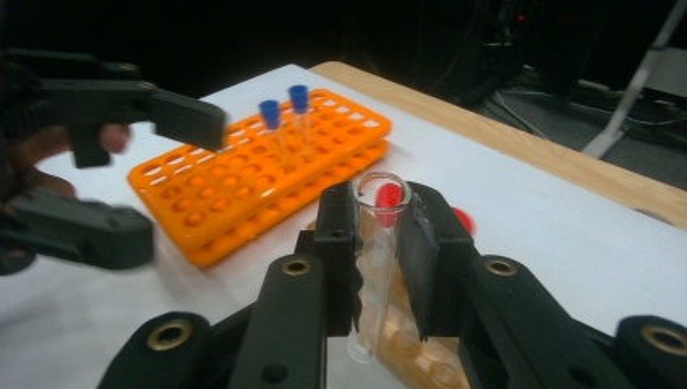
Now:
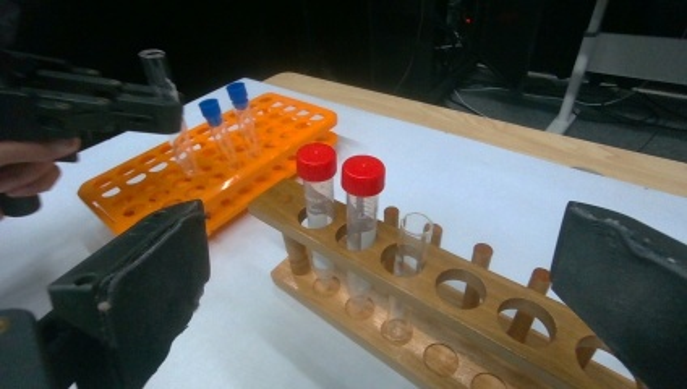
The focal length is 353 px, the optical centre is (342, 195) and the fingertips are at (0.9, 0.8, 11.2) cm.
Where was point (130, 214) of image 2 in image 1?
[178, 211]
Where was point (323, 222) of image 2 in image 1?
[383, 260]
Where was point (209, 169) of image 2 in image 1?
[259, 168]
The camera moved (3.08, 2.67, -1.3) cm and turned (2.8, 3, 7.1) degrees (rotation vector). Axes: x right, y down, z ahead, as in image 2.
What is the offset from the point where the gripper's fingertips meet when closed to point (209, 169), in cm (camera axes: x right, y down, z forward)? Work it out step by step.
Same point in image 1: (259, 168)
Lens distortion: small
Corrected for the turn = (259, 168) rotated by (-2.8, -3, -7.1) degrees = (238, 197)
Parallax in x = 238 - 209 = 29 px
Pixels from centre = 238 - 342 = -104 px
Depth = (focal length × move right - pixels from centre × move ahead) / parallax = (353 × 3.08 - (-104) × (-1.3)) / 29 = (1087.24 - 135.2) / 29 = 952.04 / 29 = 32.8 cm
Right of the camera = (x - centre x) × depth / focal length = (209 - 342) × 32.8 / 353 = -12.4 cm
Down from the camera = (y - centre y) × depth / focal length = (169 - 195) × 32.8 / 353 = -2.4 cm
From the fingertips = (right, down, depth) - fingertips = (-12.4, -2.4, 32.8) - (0.9, 0.8, 11.2) = (-13.3, -3.2, 21.6) cm
Between the fingers? no
